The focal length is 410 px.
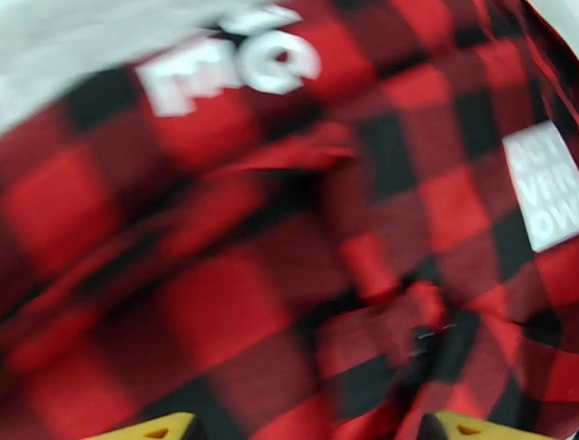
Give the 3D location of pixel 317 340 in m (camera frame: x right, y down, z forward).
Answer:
(0.011, 0.050, 0.162)

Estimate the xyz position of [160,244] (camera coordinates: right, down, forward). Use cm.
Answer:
(-4.5, 0.8, 13.6)

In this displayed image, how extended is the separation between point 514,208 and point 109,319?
0.22 metres

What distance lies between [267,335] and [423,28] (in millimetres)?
190

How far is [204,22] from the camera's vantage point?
188mm

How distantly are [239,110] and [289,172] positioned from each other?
51 millimetres

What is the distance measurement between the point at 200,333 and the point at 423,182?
116mm

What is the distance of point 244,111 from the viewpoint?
0.585 feet

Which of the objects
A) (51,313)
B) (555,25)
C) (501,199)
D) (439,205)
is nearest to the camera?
(51,313)

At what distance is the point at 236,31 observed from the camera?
17.5 cm

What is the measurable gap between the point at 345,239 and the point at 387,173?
34mm

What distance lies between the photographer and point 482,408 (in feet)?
0.52

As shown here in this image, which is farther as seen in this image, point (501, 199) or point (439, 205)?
point (501, 199)

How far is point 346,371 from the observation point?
0.15 metres

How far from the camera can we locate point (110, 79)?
15.1cm

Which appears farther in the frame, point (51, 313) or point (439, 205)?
point (439, 205)

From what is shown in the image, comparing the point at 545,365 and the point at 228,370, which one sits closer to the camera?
the point at 228,370

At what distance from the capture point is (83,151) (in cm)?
14.7

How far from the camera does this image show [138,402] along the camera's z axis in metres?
0.14

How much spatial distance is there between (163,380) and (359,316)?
0.08m

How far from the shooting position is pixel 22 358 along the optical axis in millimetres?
125

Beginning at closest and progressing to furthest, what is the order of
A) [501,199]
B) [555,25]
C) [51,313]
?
[51,313] < [501,199] < [555,25]

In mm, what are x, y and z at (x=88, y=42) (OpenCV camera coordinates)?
(-102, -89, 168)
